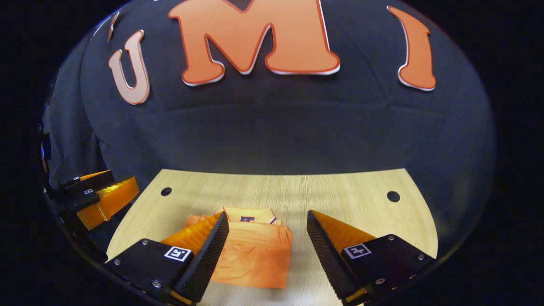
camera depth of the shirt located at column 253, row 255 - 0.28 m
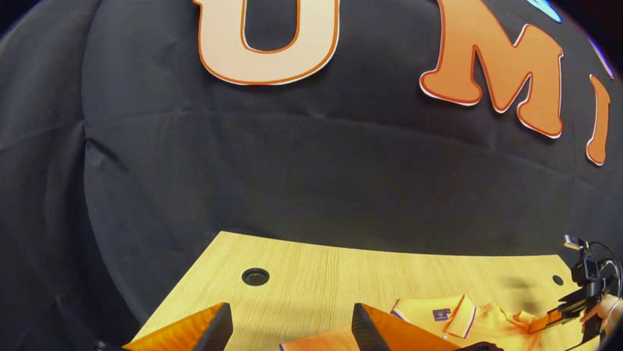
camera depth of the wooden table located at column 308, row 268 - 0.47 m
